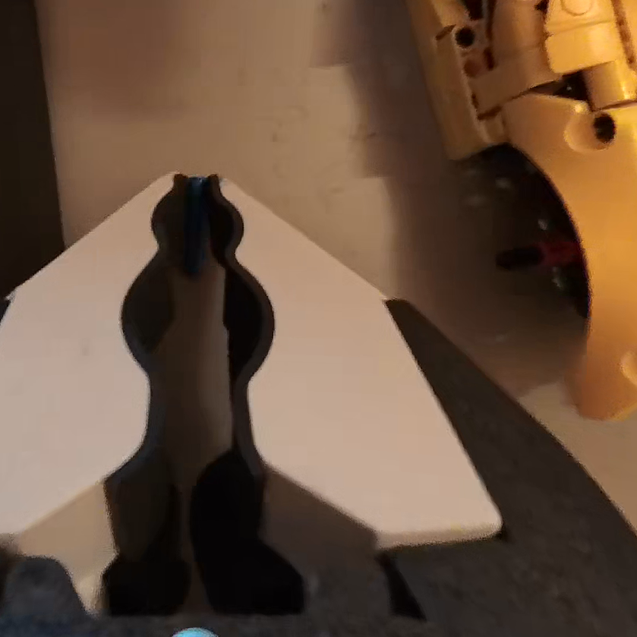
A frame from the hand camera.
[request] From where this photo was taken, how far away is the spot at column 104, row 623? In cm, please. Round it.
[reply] It's about 5 cm away.
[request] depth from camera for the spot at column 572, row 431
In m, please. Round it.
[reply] It's 0.18 m away.
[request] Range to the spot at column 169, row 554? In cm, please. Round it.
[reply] Estimated at 15 cm.
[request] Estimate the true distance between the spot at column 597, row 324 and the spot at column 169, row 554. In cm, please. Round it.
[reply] 11 cm or so.
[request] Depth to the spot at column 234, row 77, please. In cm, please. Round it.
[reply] That's 15 cm.
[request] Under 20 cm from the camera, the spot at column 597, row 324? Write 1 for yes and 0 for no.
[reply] 1
